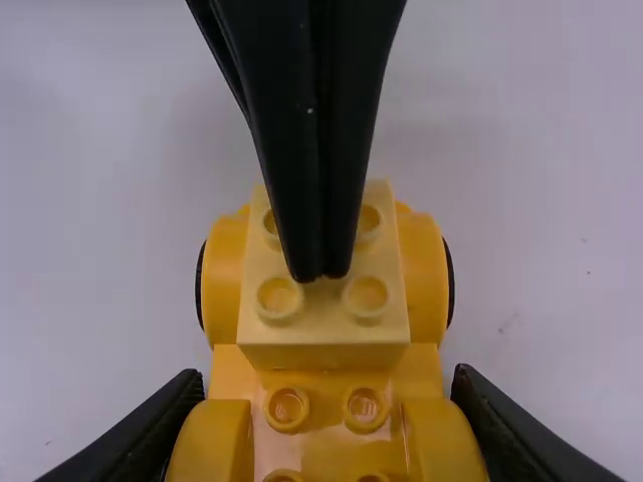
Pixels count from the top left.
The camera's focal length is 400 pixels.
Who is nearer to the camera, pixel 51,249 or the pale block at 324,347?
pale block at 324,347
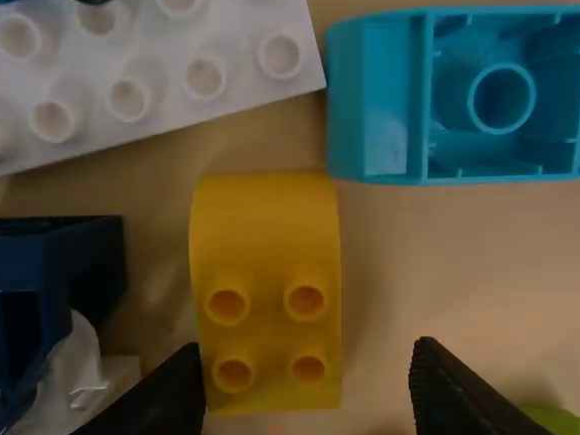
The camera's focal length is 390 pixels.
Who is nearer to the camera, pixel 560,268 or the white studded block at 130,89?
white studded block at 130,89
